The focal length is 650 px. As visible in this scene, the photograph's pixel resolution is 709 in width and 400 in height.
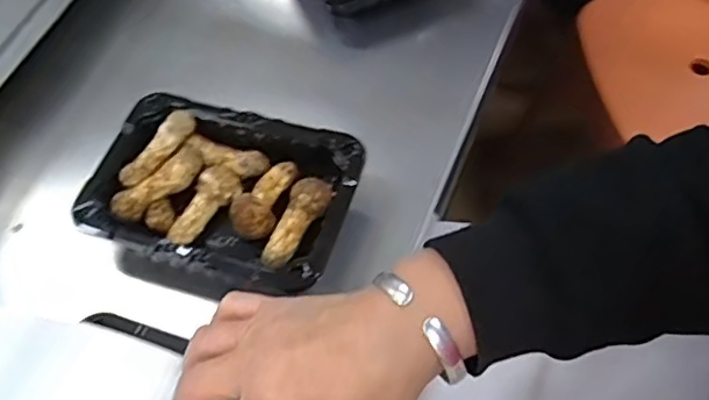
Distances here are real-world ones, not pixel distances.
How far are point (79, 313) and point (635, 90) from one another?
0.660 m

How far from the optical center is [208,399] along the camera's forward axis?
0.324 meters

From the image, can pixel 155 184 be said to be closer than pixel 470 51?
Yes

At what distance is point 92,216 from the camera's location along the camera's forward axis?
0.470 m

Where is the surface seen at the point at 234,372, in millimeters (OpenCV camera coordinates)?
(-60, 85, 320)

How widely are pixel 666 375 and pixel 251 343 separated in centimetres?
24.1

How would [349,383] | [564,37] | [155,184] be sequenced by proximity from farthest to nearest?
[564,37], [155,184], [349,383]

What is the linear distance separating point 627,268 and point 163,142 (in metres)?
0.330

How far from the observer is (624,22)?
2.608 ft

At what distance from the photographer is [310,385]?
288 mm

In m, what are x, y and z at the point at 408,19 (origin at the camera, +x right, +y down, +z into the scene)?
(0.049, -0.164, 0.588)

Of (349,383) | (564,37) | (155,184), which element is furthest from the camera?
(564,37)

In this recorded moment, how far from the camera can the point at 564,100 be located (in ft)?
3.883

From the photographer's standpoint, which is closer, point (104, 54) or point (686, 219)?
point (686, 219)

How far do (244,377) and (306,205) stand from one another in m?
0.163

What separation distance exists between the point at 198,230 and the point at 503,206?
238 millimetres

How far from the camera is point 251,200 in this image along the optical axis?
46.3 centimetres

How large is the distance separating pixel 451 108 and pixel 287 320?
1.270ft

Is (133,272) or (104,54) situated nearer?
(133,272)

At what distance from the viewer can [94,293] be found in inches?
18.25

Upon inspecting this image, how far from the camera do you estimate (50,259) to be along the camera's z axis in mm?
483

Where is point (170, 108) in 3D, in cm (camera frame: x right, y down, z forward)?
(-14.1, -7.0, 49.6)

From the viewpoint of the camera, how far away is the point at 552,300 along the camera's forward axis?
1.075ft
